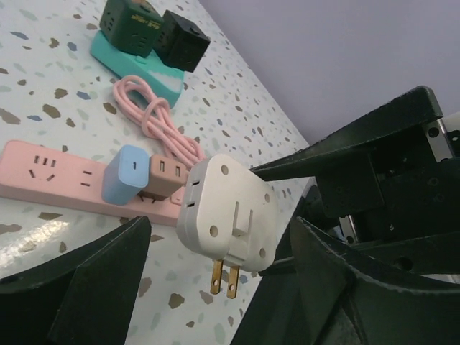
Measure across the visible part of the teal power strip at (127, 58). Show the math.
Real size ≈ 13.0 cm
Opposite edges: (94, 38), (181, 90)
Size in pixels = √((181 - 94)² + (90 - 38)²) = 101 px
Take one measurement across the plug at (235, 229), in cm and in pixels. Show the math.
Real size ≈ 7.0 cm
Opposite edges: (196, 164), (259, 270)
Size in pixels = √((259 - 196)² + (270 - 164)²) = 123 px
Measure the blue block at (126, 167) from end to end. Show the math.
Real size ≈ 5.7 cm
Opposite edges: (122, 204), (130, 145)
Size in pixels = √((130 - 122)² + (204 - 145)²) = 60 px
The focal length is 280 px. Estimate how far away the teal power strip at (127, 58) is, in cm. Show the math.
Distance = focal length × real size / size in pixels = 280 × 13.0 / 101 = 36.0 cm
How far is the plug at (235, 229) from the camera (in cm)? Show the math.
Distance = focal length × real size / size in pixels = 280 × 7.0 / 123 = 15.9 cm
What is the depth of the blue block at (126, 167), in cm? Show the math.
Distance = focal length × real size / size in pixels = 280 × 5.7 / 60 = 26.6 cm
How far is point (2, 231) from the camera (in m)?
0.221
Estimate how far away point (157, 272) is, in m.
0.294
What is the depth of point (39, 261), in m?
0.228
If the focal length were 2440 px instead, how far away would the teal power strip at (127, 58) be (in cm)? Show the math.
Distance = focal length × real size / size in pixels = 2440 × 13.0 / 101 = 314.1 cm
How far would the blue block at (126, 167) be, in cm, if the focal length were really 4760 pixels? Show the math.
Distance = focal length × real size / size in pixels = 4760 × 5.7 / 60 = 452.2 cm
